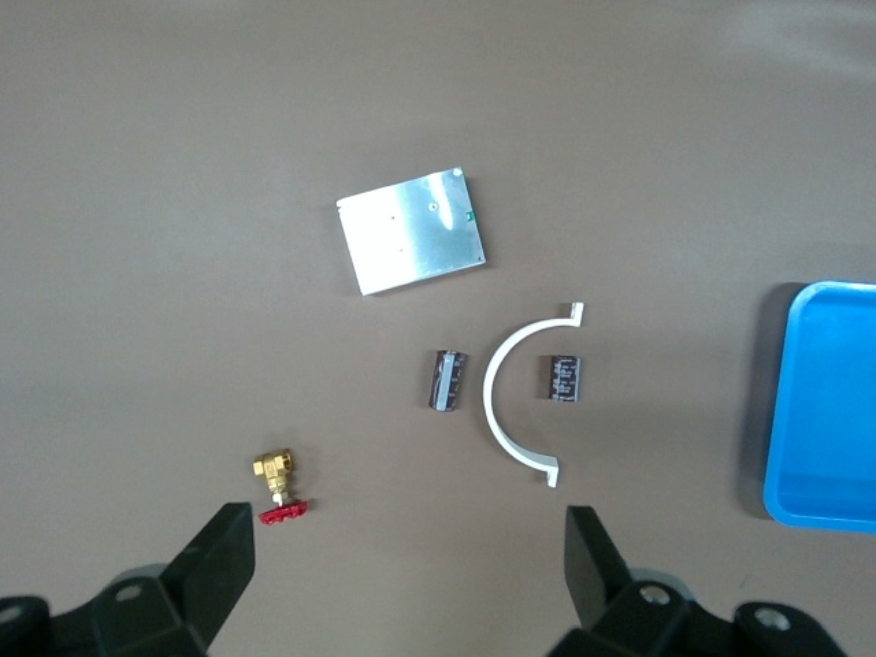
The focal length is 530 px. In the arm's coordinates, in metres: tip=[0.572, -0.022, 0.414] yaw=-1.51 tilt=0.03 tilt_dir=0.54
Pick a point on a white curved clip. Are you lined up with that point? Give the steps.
White curved clip: pixel (539, 461)
Where the gripper would land: (439, 371)
Error right in the picture ≈ 0.106 m
Error up in the picture ≈ -0.100 m
Picture right, in the arm's axes = (cos(yaw), sin(yaw)) = (cos(-1.51), sin(-1.51)) = (0.061, -0.998)
Picture up, in the arm's axes = (-sin(yaw), cos(yaw)) = (0.998, 0.061)
Move = error right * picture right + error up * picture up = 0.106 * (0.061, -0.998) + (-0.100) * (0.998, 0.061) = (-0.093, -0.112) m
Target = tip + move = (0.572, -0.022) + (-0.093, -0.112) = (0.479, -0.134) m
Length of the move = sqrt((-0.093)^2 + (-0.112)^2) = 0.146 m
Lined up (within 0.02 m)? 0.146 >= 0.02, so no
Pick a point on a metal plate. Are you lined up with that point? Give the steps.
Metal plate: pixel (412, 232)
Where the gripper would land: (439, 371)
Error right in the picture ≈ -0.023 m
Error up in the picture ≈ 0.144 m
Picture right, in the arm's axes = (cos(yaw), sin(yaw)) = (cos(-1.51), sin(-1.51)) = (0.061, -0.998)
Picture up, in the arm's axes = (-sin(yaw), cos(yaw)) = (0.998, 0.061)
Move = error right * picture right + error up * picture up = -0.023 * (0.061, -0.998) + 0.144 * (0.998, 0.061) = (0.142, 0.032) m
Target = tip + move = (0.572, -0.022) + (0.142, 0.032) = (0.714, 0.010) m
Length of the move = sqrt(0.142^2 + 0.032^2) = 0.146 m
Lined up (within 0.02 m)? 0.146 >= 0.02, so no
